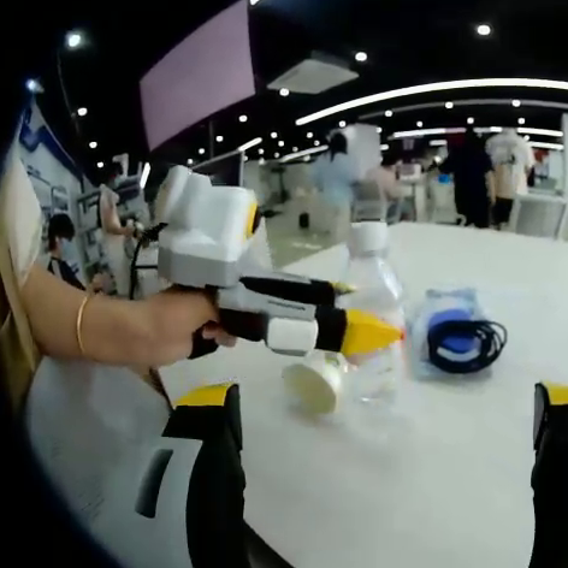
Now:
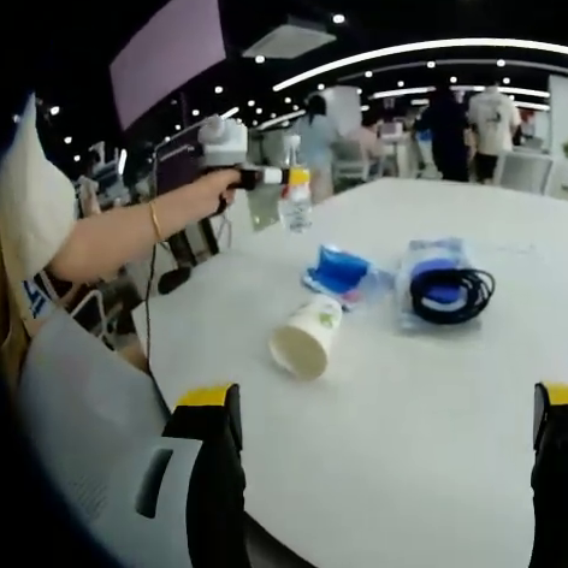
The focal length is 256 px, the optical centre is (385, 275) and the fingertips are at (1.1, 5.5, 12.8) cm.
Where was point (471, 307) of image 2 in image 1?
[483, 358]
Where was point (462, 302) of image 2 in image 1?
[476, 352]
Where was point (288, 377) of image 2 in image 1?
[301, 414]
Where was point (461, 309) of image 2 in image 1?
[474, 359]
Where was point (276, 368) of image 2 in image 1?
[289, 405]
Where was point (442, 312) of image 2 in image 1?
[456, 362]
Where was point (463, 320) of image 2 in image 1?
[476, 370]
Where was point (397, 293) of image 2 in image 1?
[414, 341]
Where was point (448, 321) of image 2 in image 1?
[462, 371]
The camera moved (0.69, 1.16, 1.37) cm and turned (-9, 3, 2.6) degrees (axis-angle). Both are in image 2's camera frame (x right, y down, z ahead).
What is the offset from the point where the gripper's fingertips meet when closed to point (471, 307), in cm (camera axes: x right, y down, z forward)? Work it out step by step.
In image 1: (483, 358)
Lens distortion: too large to triangulate
Estimated depth: about 30.0 cm
Right of the camera: about 10.5 cm
Down from the camera: about 4.0 cm
From the fingertips = (right, down, depth) - fingertips = (10.5, 4.0, 30.0) - (1.1, 5.5, 12.8) = (9.4, -1.5, 17.2) cm
Between the fingers? no
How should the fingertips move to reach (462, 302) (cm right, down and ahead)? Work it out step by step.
In image 1: (476, 352)
Lens distortion: small
With the camera's turn undone = (476, 352) rotated by (9, -3, -2.6) degrees = (461, 305)
Disparity in y = 305 - 302 = 3 px, too small to triangulate
Estimated depth: about 33.9 cm
Right of the camera: about 10.6 cm
Down from the camera: about 3.8 cm
From the fingertips = (right, down, depth) - fingertips = (10.6, 3.8, 33.9) - (1.1, 5.5, 12.8) = (9.5, -1.7, 21.1) cm
Between the fingers? no
